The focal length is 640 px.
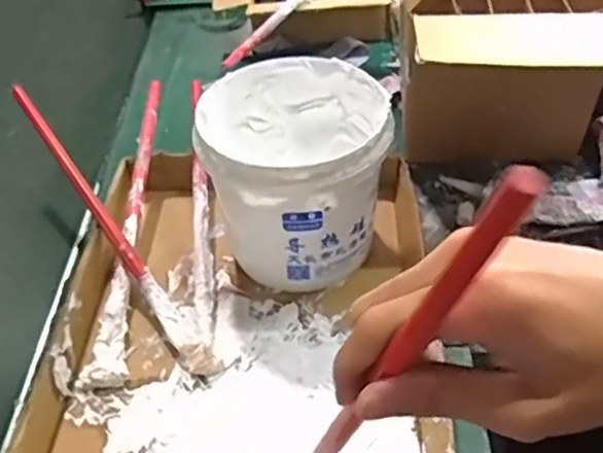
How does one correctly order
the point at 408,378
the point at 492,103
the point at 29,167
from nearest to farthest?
1. the point at 408,378
2. the point at 492,103
3. the point at 29,167

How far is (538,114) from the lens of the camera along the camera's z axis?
0.49 metres

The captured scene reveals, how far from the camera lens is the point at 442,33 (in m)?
0.43

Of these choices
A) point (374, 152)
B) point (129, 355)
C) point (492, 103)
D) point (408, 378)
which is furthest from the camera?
point (492, 103)

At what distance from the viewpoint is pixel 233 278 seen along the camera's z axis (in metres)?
0.47

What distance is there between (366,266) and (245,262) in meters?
0.09

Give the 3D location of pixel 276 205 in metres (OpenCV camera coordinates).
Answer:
(-0.015, -0.013, 0.387)

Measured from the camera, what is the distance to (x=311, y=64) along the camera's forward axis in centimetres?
44.8

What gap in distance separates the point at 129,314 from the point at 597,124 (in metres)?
0.39

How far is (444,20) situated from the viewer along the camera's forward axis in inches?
16.97

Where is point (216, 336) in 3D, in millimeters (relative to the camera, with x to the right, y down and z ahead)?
(-56, 72, 425)

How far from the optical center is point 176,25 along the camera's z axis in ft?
2.46

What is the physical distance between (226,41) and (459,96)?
331 millimetres

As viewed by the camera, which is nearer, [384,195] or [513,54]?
[513,54]

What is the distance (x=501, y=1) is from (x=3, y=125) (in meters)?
1.10

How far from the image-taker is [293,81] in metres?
0.46

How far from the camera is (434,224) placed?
1.610 ft

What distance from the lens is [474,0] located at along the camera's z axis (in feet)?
1.47

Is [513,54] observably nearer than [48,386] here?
No

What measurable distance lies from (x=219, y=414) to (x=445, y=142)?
0.28 metres

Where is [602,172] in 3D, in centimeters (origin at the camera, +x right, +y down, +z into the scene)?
(23.2, -4.2, 49.6)

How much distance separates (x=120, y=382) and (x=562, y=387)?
28.1 centimetres
